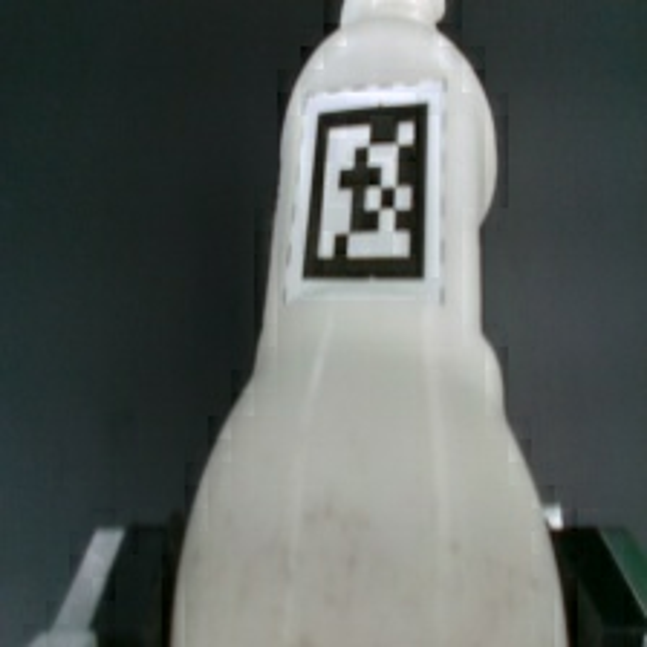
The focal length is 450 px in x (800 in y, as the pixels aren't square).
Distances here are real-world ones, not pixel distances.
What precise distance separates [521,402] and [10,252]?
201 millimetres

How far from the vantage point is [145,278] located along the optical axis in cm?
17.5

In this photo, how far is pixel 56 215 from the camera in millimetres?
174

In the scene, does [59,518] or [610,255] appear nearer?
[59,518]

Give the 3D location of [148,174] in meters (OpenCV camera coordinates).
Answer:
(-0.071, -0.032, 0.181)

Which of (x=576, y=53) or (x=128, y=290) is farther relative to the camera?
(x=576, y=53)

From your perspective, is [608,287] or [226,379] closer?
[226,379]

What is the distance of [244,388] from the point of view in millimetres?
175

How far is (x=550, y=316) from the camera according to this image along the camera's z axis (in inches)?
7.68

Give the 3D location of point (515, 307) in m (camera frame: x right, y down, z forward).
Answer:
(0.079, -0.003, 0.194)

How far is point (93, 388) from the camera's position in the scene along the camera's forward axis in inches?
6.61

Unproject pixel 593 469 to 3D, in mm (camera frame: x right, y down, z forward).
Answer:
(109, 35, 189)

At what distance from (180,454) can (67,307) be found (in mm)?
52

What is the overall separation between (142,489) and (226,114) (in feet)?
0.292

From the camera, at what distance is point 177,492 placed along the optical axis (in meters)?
0.167

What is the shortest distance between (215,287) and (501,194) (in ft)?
0.406

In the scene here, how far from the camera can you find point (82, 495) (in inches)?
6.40

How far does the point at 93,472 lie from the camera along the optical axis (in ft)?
0.539

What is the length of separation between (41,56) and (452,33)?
172 millimetres

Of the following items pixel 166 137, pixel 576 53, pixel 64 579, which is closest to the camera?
pixel 64 579

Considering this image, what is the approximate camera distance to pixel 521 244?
0.198 meters

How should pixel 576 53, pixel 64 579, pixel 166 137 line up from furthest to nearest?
1. pixel 576 53
2. pixel 166 137
3. pixel 64 579

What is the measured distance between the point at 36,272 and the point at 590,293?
225 millimetres
